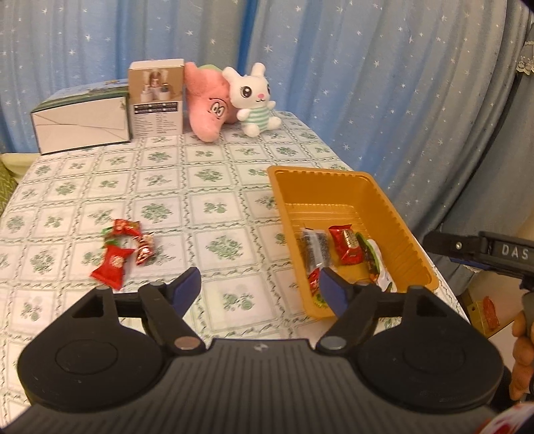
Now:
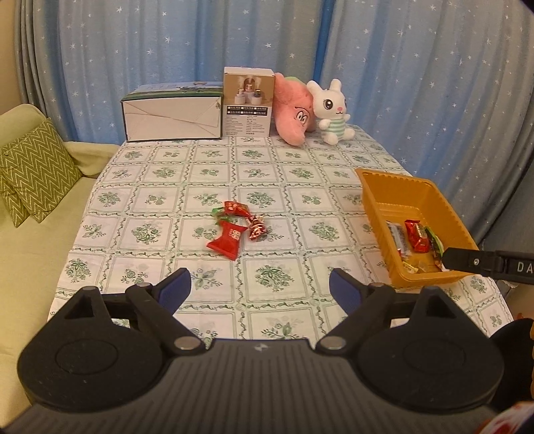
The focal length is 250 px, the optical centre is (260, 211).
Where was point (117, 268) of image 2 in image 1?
[18, 302]
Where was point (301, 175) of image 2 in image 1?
[208, 178]
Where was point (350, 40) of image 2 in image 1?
[279, 20]
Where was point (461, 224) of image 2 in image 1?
[403, 227]
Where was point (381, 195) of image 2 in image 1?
[302, 196]
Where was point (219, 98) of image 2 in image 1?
[123, 99]
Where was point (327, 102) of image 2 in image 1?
[245, 89]
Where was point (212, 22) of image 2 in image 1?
[133, 14]
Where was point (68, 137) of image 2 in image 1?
[6, 148]
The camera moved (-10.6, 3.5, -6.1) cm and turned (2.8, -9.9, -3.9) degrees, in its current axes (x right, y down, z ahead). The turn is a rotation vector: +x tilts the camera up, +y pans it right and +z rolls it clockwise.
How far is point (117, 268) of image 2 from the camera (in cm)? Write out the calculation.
Same point in image 1: (18, 302)
Lens distortion: too large to triangulate
Depth ≈ 32.6 cm
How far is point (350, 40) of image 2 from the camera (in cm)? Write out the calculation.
Same point in image 1: (279, 20)
Lens distortion: too large to triangulate
Depth ≈ 67.1 cm
